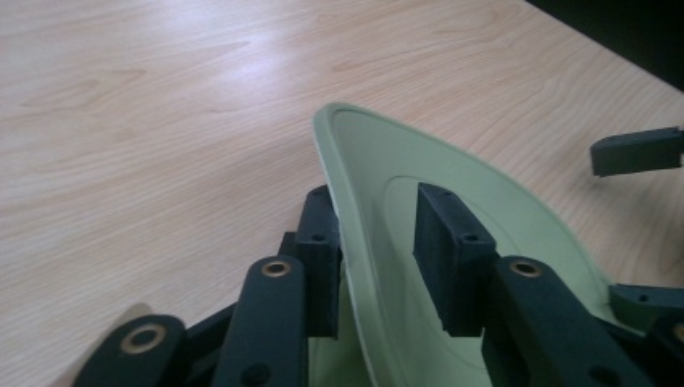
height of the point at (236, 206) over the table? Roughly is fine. Relative to the table, the height of the point at (236, 206) is 0 inches.
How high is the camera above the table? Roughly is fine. The camera is 6 inches above the table.
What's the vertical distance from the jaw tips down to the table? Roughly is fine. To bring its tips level with the table, the hand must descend 2 inches.
